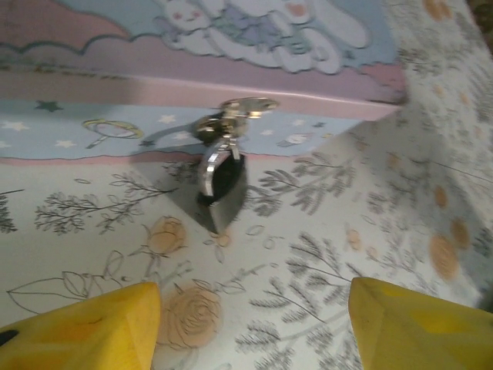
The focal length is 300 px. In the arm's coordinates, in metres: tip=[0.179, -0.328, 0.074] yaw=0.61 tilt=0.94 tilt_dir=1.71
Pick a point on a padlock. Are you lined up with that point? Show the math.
Padlock: at (223, 181)
Going straight down, the gripper lands at: (190, 296)
Offset right in the image: about 0.002 m
Offset up in the image: about 0.049 m
Image right, in the arm's axes = (cos(yaw), sin(yaw)) = (cos(0.61), sin(0.61)) = (0.820, 0.573)
Image up, in the arm's axes = (-sin(yaw), cos(yaw)) = (-0.573, 0.820)
Move = offset right * image right + offset up * image up = 0.002 * (0.820, 0.573) + 0.049 * (-0.573, 0.820) = (-0.026, 0.041) m
Goal = tip + move = (0.179, -0.328) + (-0.026, 0.041) = (0.153, -0.287) m
Length of the move = sqrt((-0.026)^2 + 0.041^2) = 0.049 m
Lined up (within 0.02 m)? 0.049 >= 0.02, so no
